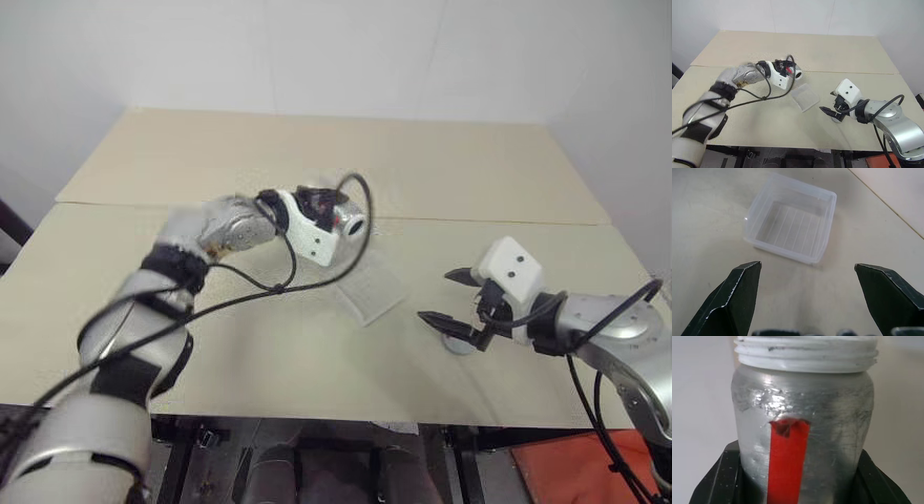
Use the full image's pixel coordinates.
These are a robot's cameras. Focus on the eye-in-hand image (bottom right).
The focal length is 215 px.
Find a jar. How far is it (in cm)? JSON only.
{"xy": [804, 437], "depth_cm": 5.7}
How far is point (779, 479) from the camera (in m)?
0.061
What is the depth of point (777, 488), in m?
0.062
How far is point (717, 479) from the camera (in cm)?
6.6
